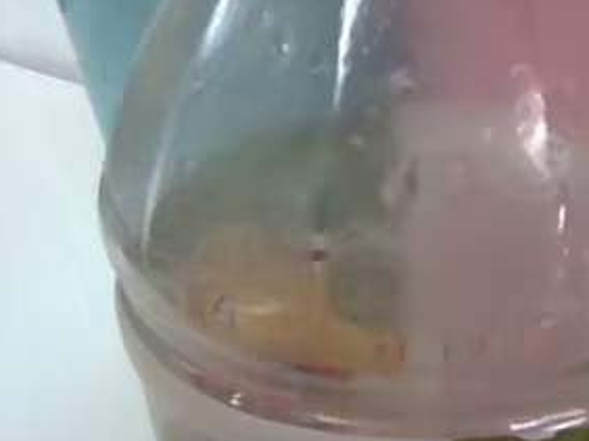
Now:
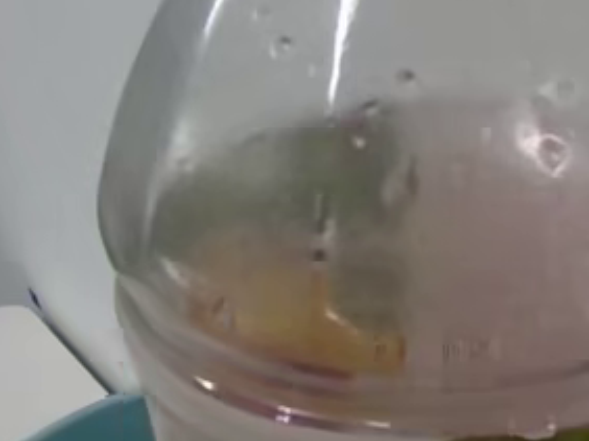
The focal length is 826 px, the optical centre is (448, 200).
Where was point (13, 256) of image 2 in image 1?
out of view
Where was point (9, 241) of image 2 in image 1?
out of view
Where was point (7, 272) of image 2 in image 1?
out of view
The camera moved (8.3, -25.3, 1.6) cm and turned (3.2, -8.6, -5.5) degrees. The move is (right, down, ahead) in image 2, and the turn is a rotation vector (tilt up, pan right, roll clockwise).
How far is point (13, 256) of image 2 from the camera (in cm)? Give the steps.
Same point in image 1: out of view, so can't triangulate
Depth ≈ 78.8 cm
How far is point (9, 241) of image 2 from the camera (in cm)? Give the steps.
Same point in image 1: out of view, so can't triangulate
Depth ≈ 77.7 cm
